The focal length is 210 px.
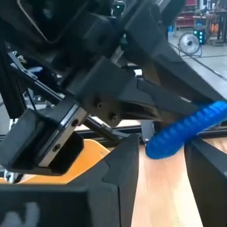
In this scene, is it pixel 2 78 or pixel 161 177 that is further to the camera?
pixel 2 78

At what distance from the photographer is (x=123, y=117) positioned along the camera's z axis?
147 mm

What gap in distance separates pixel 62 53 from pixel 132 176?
9.3 centimetres

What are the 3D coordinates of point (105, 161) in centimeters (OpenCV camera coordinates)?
(-0.3, 1.7, 7.5)

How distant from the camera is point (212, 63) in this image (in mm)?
3575

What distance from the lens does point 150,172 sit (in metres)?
0.456

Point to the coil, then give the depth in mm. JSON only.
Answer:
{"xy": [187, 128], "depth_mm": 96}

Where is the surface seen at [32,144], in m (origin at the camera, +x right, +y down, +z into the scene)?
(-0.047, 0.018, 0.129)

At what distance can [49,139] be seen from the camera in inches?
5.52

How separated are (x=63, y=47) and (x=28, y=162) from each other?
0.075 m

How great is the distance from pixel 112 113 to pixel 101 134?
42.0 cm

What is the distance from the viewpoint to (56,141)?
14.0 centimetres

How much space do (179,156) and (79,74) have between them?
42.0 centimetres

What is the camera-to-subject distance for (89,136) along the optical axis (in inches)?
23.88

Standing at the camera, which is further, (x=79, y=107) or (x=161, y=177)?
(x=161, y=177)

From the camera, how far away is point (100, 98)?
124 mm

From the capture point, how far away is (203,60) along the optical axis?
3804 millimetres

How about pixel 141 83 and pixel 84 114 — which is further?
pixel 84 114
